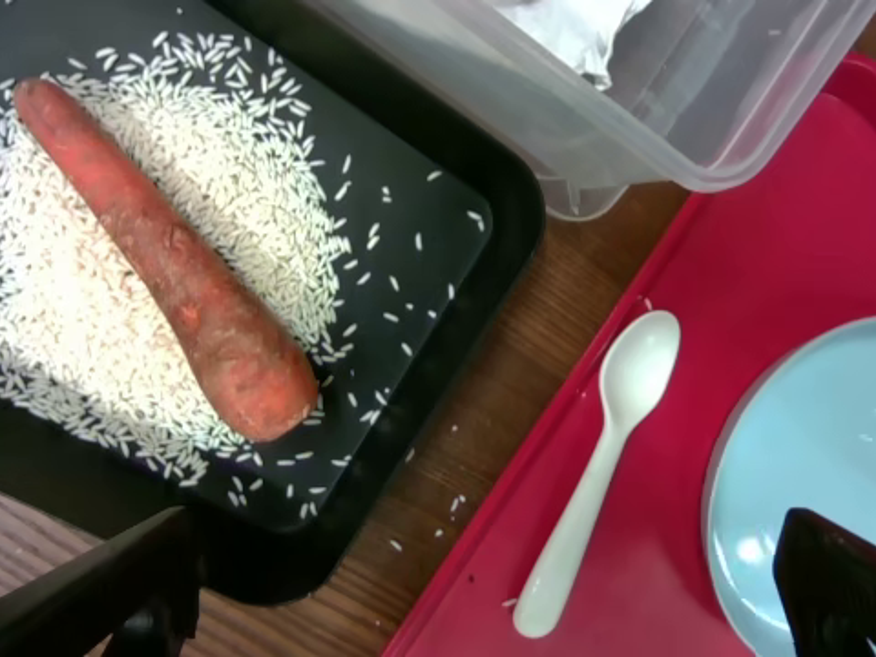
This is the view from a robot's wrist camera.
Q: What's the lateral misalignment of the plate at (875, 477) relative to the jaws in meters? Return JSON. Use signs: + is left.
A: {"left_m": -0.198}
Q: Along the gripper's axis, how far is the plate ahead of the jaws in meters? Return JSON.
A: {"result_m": 0.170}
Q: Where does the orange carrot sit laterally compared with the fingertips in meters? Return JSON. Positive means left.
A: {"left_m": 0.111}
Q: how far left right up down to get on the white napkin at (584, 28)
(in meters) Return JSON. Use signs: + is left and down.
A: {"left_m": -0.035, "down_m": -0.077}
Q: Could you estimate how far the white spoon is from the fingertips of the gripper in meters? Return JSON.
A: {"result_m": 0.176}
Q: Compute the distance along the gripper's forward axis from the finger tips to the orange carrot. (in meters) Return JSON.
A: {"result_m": 0.119}
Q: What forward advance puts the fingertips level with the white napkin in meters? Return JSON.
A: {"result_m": 0.181}
